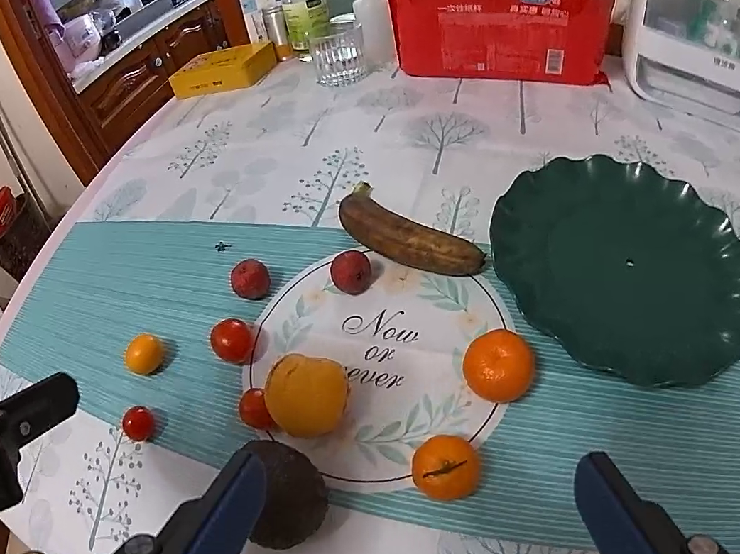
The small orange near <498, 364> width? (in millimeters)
46mm

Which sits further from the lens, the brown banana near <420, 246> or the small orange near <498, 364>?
the brown banana

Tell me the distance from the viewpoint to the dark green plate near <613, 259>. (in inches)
12.9in

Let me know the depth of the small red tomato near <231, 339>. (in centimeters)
30.0cm

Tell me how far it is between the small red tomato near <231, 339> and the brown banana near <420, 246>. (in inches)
6.2in

